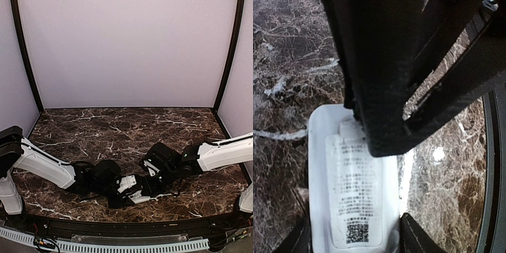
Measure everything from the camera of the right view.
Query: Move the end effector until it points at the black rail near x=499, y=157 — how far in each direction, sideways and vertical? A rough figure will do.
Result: right by 121 mm, then up by 16 mm
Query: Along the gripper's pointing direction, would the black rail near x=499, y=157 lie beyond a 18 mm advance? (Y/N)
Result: Y
